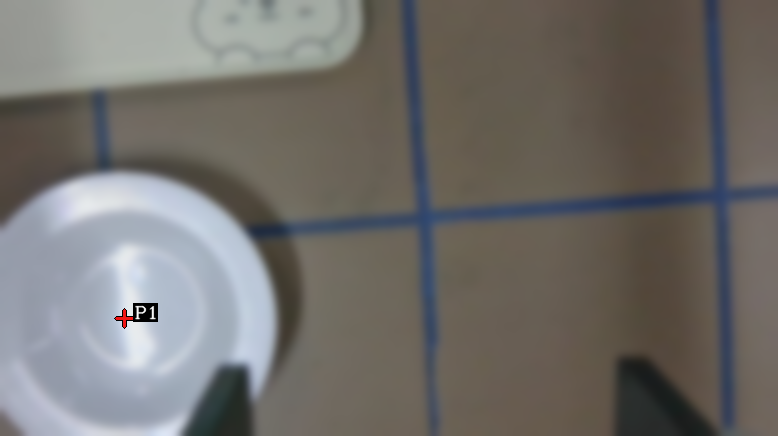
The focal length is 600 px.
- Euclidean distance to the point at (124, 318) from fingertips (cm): 38.2
